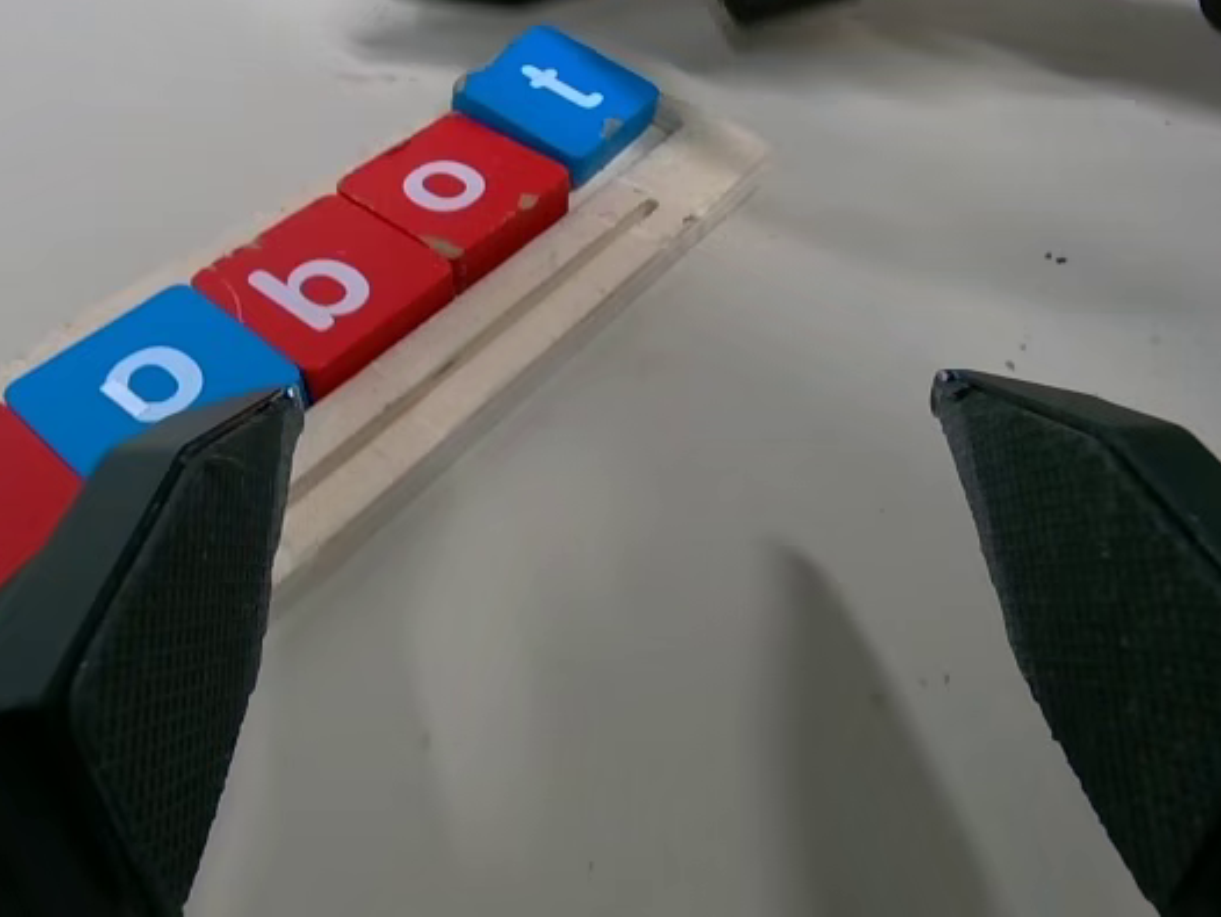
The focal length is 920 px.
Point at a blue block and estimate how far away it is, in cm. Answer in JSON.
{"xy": [172, 358], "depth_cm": 13.3}
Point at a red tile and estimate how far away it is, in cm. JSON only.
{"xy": [333, 284], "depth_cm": 14.4}
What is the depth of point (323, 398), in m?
0.135
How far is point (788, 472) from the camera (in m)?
0.132
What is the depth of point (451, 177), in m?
0.162
